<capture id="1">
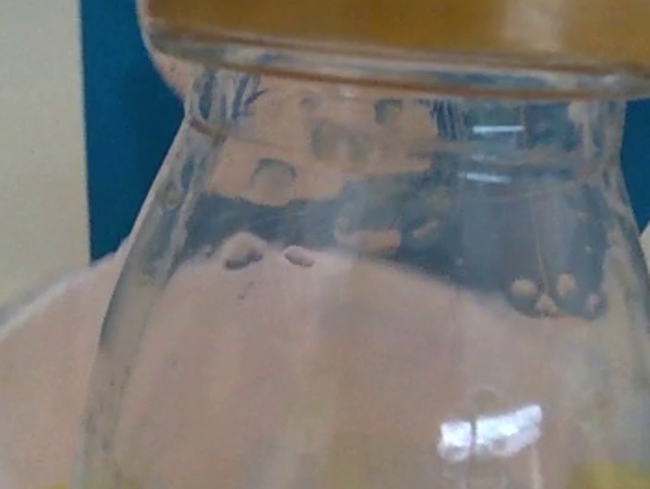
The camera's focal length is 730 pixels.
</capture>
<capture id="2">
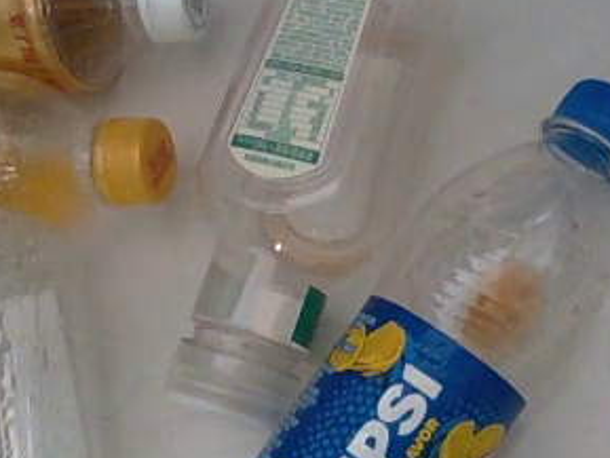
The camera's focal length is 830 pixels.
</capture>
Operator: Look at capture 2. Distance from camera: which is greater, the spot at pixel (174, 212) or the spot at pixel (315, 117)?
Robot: the spot at pixel (174, 212)
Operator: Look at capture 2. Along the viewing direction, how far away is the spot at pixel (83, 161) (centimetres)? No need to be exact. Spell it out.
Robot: twenty-nine centimetres
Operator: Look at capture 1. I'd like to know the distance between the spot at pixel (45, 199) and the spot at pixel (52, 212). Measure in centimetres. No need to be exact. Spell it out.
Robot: one centimetre
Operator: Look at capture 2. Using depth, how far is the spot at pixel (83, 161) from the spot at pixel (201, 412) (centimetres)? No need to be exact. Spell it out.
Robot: nine centimetres
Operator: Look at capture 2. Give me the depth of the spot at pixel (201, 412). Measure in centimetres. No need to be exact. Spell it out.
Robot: twenty-nine centimetres
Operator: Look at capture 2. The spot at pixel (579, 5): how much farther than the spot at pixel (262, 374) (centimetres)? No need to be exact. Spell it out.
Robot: six centimetres
